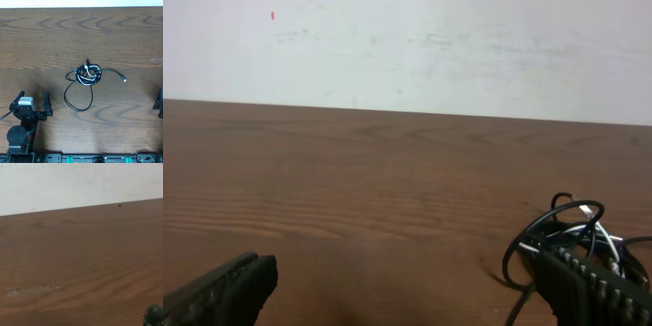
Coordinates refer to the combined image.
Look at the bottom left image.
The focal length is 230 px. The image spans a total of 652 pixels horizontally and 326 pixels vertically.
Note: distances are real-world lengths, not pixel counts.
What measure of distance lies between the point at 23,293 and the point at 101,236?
21.9 centimetres

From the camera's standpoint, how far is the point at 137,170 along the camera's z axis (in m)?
0.639

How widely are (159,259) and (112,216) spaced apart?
0.181 meters

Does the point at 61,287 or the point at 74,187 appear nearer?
the point at 61,287

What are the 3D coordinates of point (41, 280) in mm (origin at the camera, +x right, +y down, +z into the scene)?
(-64, 58, 367)

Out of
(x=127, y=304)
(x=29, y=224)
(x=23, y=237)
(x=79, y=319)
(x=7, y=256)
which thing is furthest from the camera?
(x=29, y=224)

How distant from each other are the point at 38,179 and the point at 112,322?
38.6 cm

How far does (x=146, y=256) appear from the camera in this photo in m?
0.440

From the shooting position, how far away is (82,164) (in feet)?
1.903

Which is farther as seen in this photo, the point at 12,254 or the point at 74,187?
the point at 74,187

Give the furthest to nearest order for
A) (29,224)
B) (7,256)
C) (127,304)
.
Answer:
(29,224)
(7,256)
(127,304)

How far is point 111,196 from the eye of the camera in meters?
0.650

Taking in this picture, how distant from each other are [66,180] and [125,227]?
0.183 metres

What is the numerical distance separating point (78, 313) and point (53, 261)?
0.124m

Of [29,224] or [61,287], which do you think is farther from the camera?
[29,224]

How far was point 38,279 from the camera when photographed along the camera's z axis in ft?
1.203

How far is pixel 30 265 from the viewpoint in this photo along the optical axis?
1.309ft

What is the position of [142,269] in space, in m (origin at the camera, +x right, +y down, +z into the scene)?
(0.094, 0.040, 0.407)

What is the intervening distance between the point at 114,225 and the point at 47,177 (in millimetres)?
195

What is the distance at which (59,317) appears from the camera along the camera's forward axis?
12.08 inches

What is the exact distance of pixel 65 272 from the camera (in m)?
0.387

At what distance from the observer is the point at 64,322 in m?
0.301

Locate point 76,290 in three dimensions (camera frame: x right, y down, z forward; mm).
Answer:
(-8, 68, 352)
